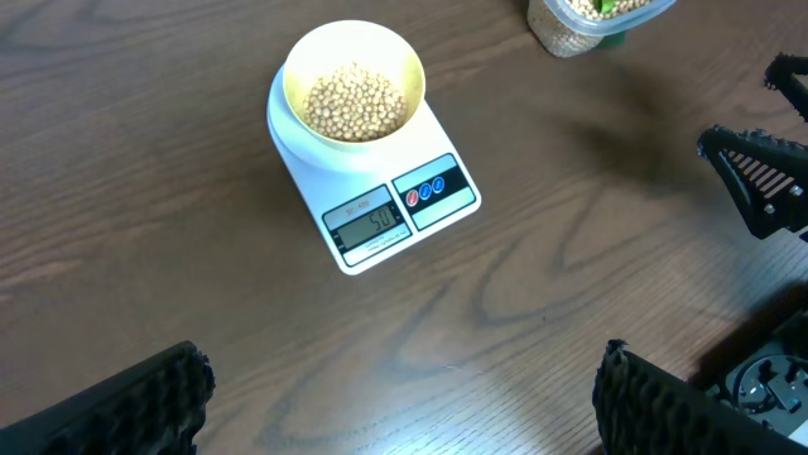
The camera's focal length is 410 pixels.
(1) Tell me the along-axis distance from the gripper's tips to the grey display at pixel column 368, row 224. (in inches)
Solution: Roughly 10.6 in ahead of the tips.
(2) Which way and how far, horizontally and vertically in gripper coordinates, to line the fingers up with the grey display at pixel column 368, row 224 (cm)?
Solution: Go 3.6 cm to the left and 9.1 cm down.
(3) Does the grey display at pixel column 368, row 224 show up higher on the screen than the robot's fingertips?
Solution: Yes.
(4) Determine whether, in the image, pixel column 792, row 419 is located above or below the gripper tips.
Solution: Pixel column 792, row 419 appears below the gripper tips in the image.
